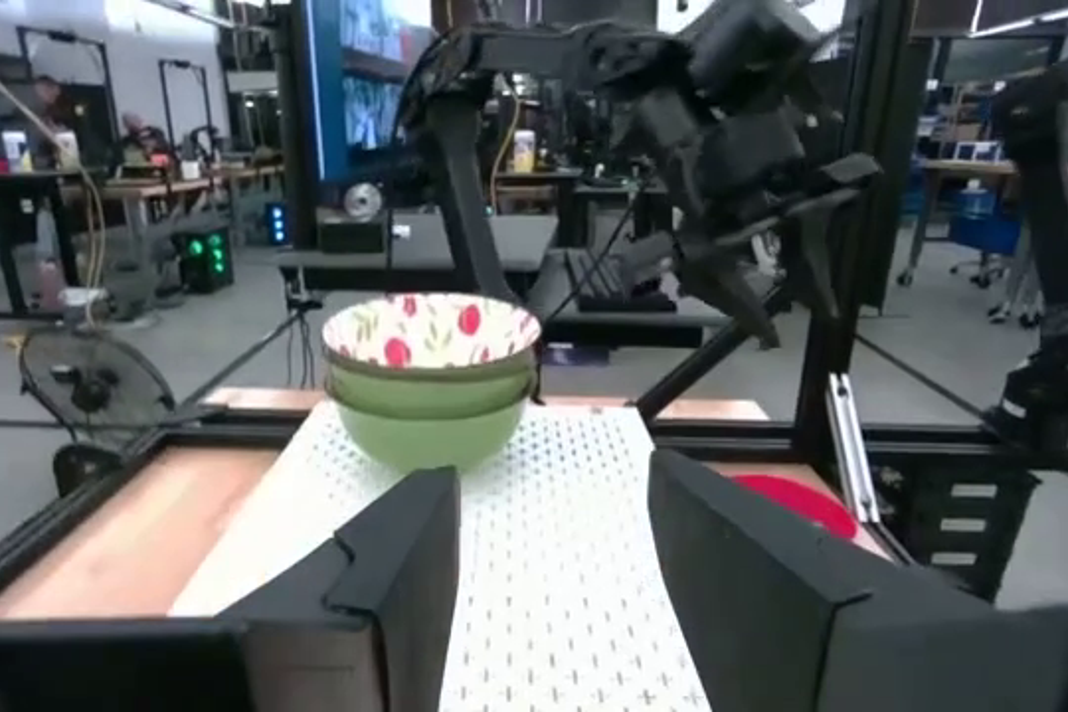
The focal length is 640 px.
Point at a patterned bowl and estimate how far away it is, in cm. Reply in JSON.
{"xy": [406, 337], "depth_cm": 40.5}
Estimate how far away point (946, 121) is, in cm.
532.9
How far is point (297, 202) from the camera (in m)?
1.073
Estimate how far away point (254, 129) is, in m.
5.800
